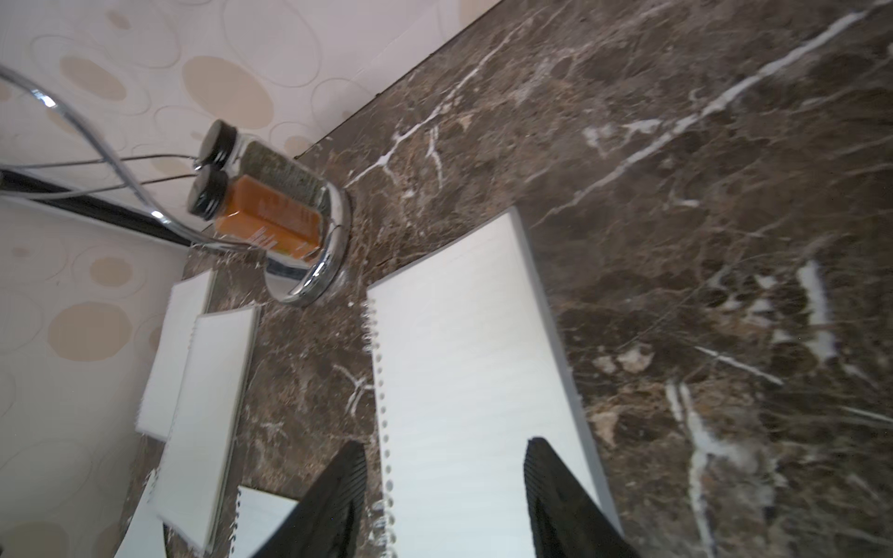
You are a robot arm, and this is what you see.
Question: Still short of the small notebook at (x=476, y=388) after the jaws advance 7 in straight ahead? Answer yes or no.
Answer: no

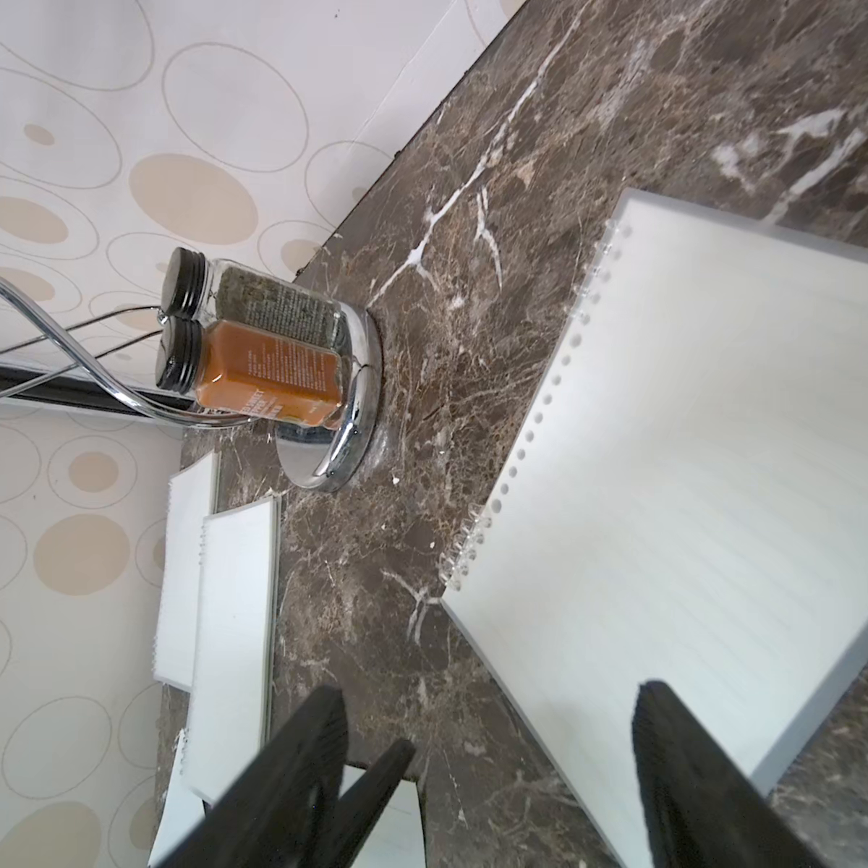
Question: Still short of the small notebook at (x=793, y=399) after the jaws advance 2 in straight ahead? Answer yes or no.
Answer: yes

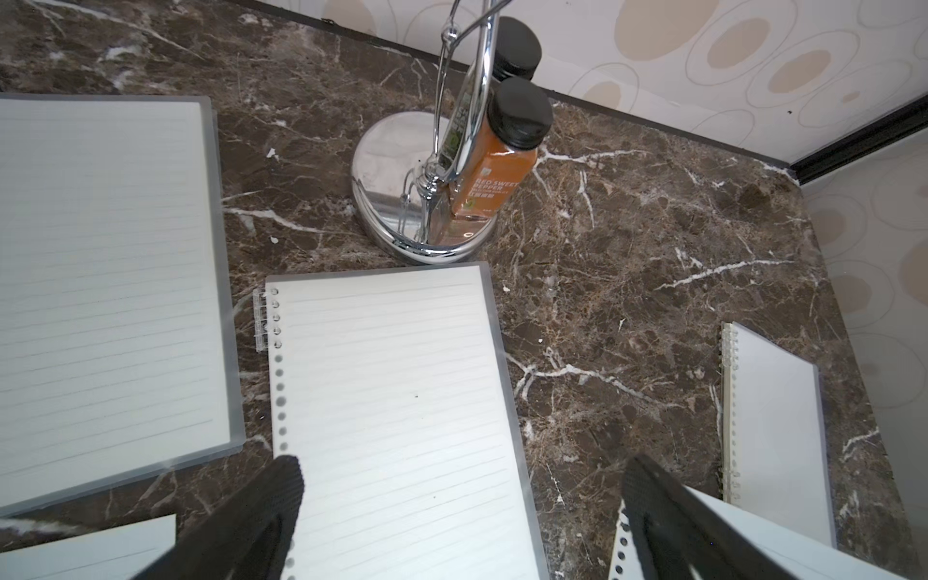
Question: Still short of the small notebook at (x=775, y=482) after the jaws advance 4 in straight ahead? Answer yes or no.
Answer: yes

